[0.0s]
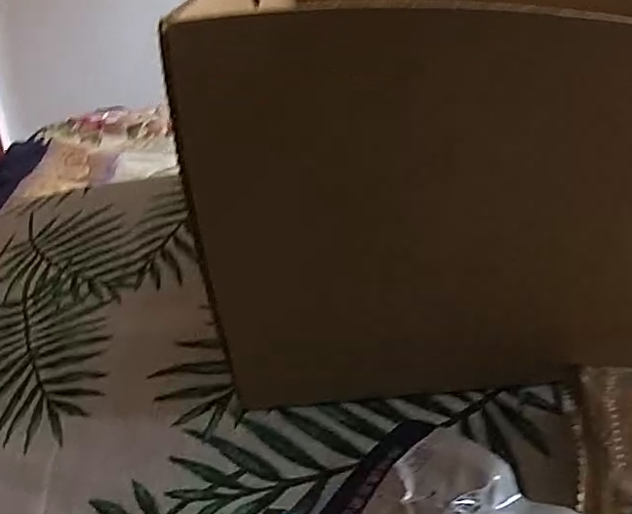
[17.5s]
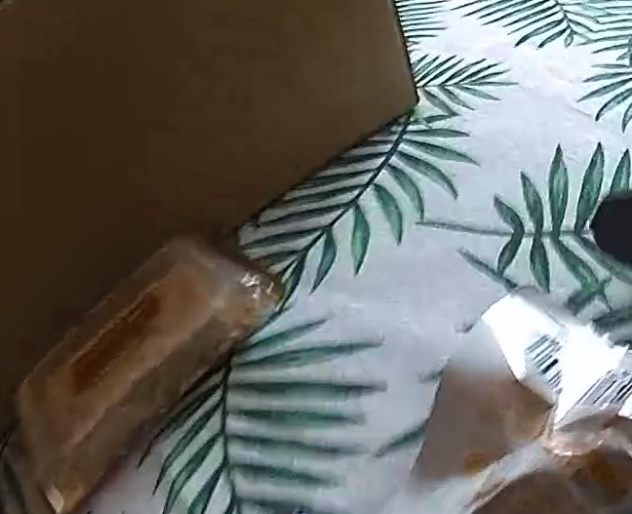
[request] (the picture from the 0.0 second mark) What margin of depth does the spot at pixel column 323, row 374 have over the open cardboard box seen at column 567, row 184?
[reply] 0.042 metres
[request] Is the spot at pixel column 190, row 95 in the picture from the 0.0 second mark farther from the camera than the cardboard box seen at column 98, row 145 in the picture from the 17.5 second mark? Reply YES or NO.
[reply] NO
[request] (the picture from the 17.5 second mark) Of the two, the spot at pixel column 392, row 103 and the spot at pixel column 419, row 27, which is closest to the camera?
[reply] the spot at pixel column 392, row 103
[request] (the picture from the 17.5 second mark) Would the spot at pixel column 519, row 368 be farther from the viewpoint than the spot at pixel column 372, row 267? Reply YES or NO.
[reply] NO
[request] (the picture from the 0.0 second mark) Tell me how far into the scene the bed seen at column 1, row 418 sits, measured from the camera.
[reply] 0.198 metres
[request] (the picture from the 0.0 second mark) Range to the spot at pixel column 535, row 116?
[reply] 0.126 metres
